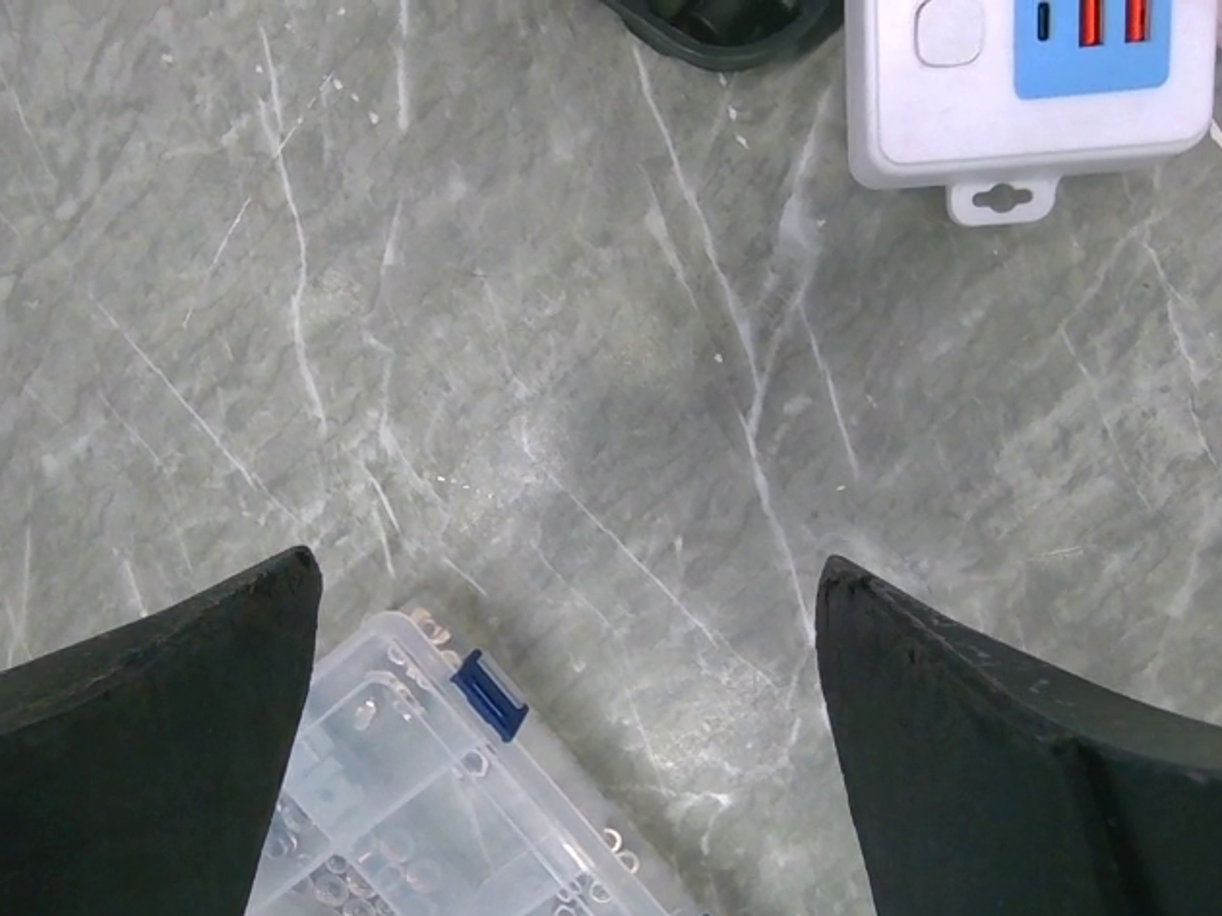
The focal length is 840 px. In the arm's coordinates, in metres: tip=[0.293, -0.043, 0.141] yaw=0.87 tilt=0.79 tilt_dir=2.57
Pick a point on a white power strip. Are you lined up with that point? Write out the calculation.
White power strip: at (1009, 91)
Where the gripper would land if it went straight down: (633, 481)
Error right in the image ≈ 0.093 m
Error up in the image ≈ 0.101 m
Image right, in the arm's axes = (cos(yaw), sin(yaw)) = (cos(0.87), sin(0.87)) = (0.645, 0.764)
Image up, in the arm's axes = (-sin(yaw), cos(yaw)) = (-0.764, 0.645)
Move = error right · image right + error up · image up = 0.093 · (0.645, 0.764) + 0.101 · (-0.764, 0.645) = (-0.017, 0.136) m
New position = tip + move = (0.293, -0.043) + (-0.017, 0.136) = (0.276, 0.093) m
Length of the move = √((-0.017)² + 0.136²) = 0.137 m
Lined up (within 0.02 m)? 0.137 ≥ 0.02, so no
